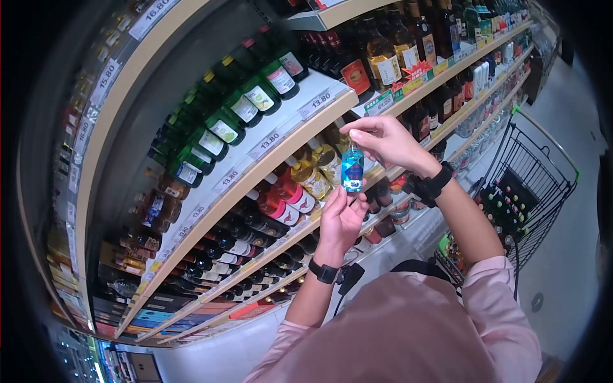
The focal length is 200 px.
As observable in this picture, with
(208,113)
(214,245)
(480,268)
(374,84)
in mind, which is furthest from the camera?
(214,245)

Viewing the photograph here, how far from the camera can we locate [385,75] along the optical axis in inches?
17.35

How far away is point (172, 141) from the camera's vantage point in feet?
1.553

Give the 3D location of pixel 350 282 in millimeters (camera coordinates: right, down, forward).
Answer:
(74, 170, 382)

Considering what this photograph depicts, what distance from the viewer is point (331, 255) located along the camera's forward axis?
1.211 feet

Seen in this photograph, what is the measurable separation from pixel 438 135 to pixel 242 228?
2.949 ft

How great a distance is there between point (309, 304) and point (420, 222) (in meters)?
1.278

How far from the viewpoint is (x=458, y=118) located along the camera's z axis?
69.2 cm

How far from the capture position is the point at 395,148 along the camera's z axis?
270mm

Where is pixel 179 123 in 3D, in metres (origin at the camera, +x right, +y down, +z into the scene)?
(-0.405, -0.232, 0.458)

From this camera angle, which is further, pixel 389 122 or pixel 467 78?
pixel 467 78

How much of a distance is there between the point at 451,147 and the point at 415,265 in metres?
0.899

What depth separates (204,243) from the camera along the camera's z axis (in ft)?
2.163

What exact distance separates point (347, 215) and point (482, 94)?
1.027 meters

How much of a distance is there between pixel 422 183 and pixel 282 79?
427 mm

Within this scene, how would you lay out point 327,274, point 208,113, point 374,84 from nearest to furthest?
1. point 327,274
2. point 208,113
3. point 374,84

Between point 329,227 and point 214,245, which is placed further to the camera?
point 214,245

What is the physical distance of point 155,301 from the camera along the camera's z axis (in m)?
0.796

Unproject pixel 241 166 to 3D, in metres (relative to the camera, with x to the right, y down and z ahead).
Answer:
(-0.173, -0.081, 0.442)

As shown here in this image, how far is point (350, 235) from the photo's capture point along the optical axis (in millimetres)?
379

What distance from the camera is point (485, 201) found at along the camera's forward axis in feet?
2.501

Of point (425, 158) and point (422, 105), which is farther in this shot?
point (422, 105)

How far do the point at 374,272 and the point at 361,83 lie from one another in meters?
1.427
